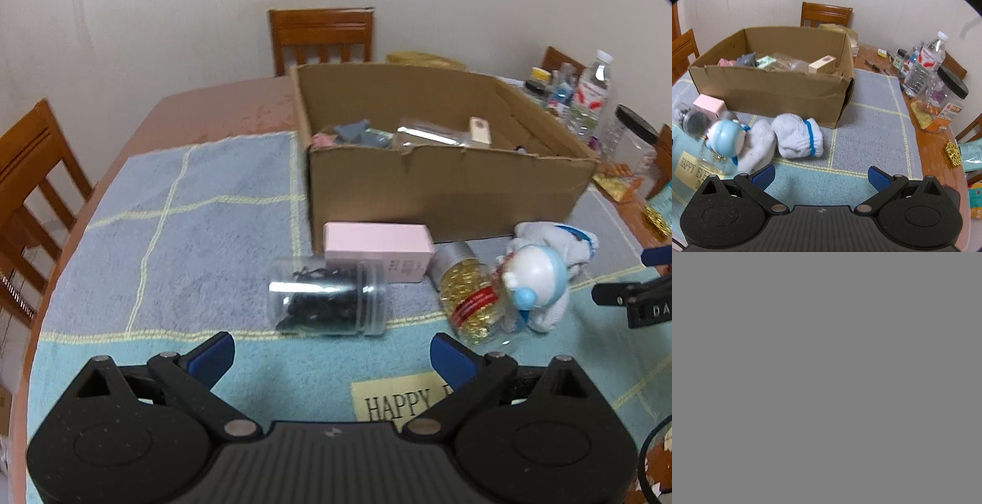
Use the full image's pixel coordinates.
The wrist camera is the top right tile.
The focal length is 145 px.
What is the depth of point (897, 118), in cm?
28.8
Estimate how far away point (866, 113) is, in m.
0.284
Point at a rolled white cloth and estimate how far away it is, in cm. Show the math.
Location: (797, 135)
Endpoints: (776, 136), (822, 134)
Apparent size = √((822 − 776)² + (136 − 134)²) = 46 px
True size ≈ 6.0 cm
Depth = focal length × true size ÷ apparent size = 145 × 6.0 ÷ 46 = 18.9 cm
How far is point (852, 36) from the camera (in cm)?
39.7
